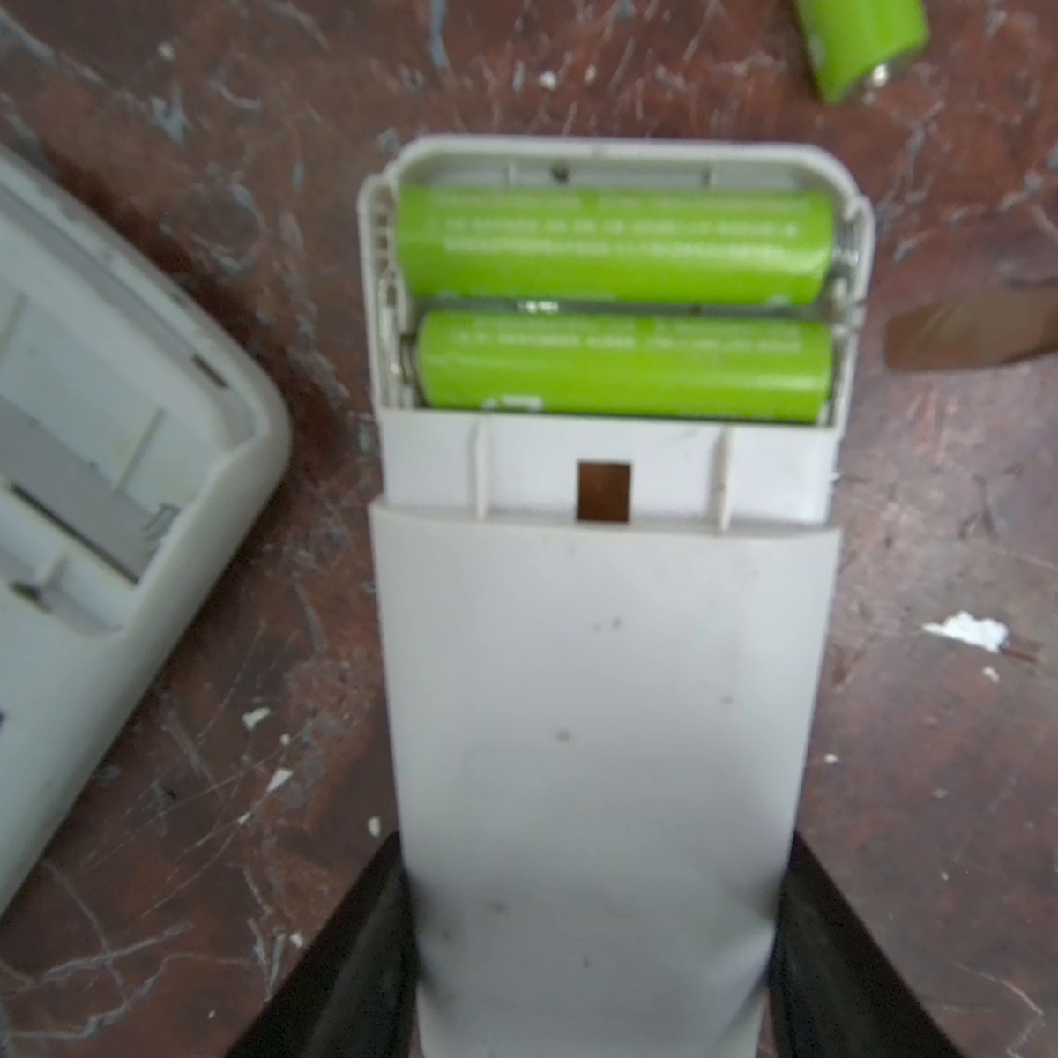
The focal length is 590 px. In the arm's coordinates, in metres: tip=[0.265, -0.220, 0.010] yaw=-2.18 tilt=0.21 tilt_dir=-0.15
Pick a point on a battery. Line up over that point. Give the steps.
Battery: at (582, 244)
Spot straight below the gripper: (594, 870)
Gap right in the image ≈ 0.000 m
Gap up in the image ≈ 0.084 m
Image right, in the arm's axes = (cos(yaw), sin(yaw)) = (cos(-2.18), sin(-2.18)) = (-0.572, -0.820)
Image up, in the arm's axes = (-sin(yaw), cos(yaw)) = (0.820, -0.572)
Move = gap right · image right + gap up · image up = 0.000 · (-0.572, -0.820) + 0.084 · (0.820, -0.572) = (0.069, -0.048) m
New position = tip + move = (0.265, -0.220) + (0.069, -0.048) = (0.334, -0.268) m
Length of the move = √(0.069² + (-0.048)²) = 0.084 m
Already lined up (within 0.02 m)? 0.084 ≥ 0.02, so no
